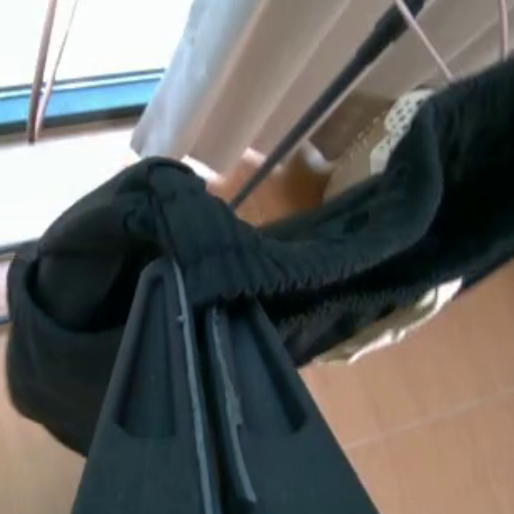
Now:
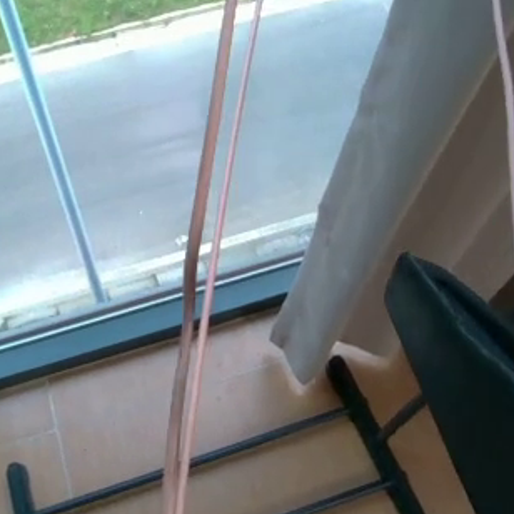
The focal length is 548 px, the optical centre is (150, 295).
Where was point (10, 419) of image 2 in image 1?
out of view
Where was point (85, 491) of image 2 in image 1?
out of view
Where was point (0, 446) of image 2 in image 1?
out of view
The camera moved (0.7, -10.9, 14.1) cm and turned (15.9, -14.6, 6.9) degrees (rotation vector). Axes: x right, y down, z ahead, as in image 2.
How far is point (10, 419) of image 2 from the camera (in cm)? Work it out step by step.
Same point in image 1: out of view, so can't triangulate
Depth by eye ≈ 125.6 cm
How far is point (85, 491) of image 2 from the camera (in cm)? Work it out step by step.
Same point in image 1: out of view, so can't triangulate
Depth by eye ≈ 116.0 cm
